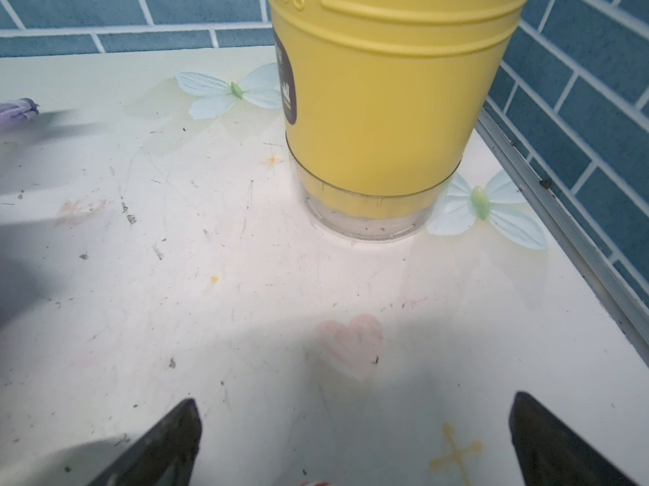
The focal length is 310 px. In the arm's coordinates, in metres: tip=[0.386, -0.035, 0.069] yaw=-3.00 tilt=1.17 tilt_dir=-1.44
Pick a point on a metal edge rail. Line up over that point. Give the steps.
Metal edge rail: pixel (609, 279)
Spot straight below the gripper: (343, 440)
Offset right in the image ≈ 0.193 m
Offset up in the image ≈ 0.101 m
Image right, in the arm's axes = (cos(yaw), sin(yaw)) = (cos(-3.00), sin(-3.00)) = (-0.990, -0.141)
Image up, in the arm's axes = (-sin(yaw), cos(yaw)) = (0.141, -0.990)
Move = offset right × image right + offset up × image up = 0.193 × (-0.990, -0.141) + 0.101 × (0.141, -0.990) = (-0.177, -0.127) m
Goal = tip + move = (0.386, -0.035) + (-0.177, -0.127) = (0.209, -0.162) m
Length of the move = √((-0.177)² + (-0.127)²) = 0.218 m
Lined up to begin with (within 0.02 m)? 0.218 ≥ 0.02, so no
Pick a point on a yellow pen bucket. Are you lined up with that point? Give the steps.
Yellow pen bucket: pixel (383, 77)
Spot straight below the gripper: (343, 440)
Offset right in the image ≈ 0.011 m
Offset up in the image ≈ 0.092 m
Image right, in the arm's axes = (cos(yaw), sin(yaw)) = (cos(-3.00), sin(-3.00)) = (-0.990, -0.141)
Image up, in the arm's axes = (-sin(yaw), cos(yaw)) = (0.141, -0.990)
Move = offset right × image right + offset up × image up = 0.011 × (-0.990, -0.141) + 0.092 × (0.141, -0.990) = (0.002, -0.093) m
Goal = tip + move = (0.386, -0.035) + (0.002, -0.093) = (0.388, -0.128) m
Length of the move = √(0.002² + (-0.093)²) = 0.093 m
Lined up (within 0.02 m)? 0.093 ≥ 0.02, so no
